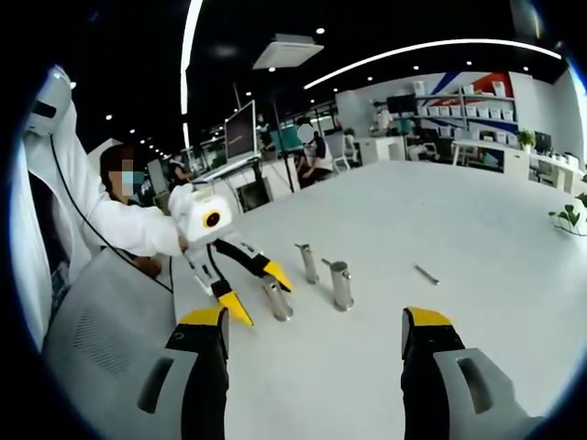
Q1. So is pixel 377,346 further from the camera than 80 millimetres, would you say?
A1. Yep.

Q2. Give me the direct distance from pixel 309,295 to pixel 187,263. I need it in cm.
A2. It's about 33.4 centimetres.

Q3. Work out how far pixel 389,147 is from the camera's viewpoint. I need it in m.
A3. 3.349 metres, roughly.

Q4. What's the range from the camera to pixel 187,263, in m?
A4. It's 0.410 metres away.

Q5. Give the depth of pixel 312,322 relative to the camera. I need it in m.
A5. Roughly 0.215 metres.

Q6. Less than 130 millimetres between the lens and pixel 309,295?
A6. Nope.

